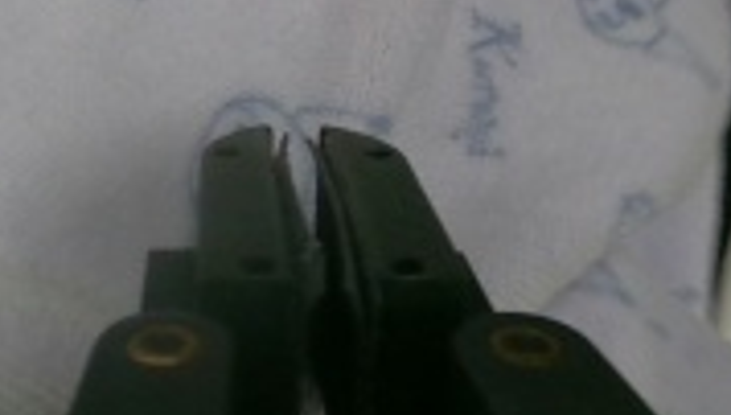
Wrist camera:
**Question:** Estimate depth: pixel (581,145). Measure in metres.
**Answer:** In this image, the depth of pixel (581,145) is roughly 0.177 metres.

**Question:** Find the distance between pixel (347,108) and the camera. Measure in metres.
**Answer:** The distance between the lens and pixel (347,108) is 0.145 metres.

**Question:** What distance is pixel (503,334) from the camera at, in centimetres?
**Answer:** Along the camera's viewing axis, pixel (503,334) is 7.6 centimetres out.

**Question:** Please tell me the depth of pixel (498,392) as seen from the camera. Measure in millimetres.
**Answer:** Looking through the camera, pixel (498,392) is about 69 millimetres away.

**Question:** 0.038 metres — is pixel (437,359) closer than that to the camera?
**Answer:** no

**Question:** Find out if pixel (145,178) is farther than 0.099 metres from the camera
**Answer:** yes

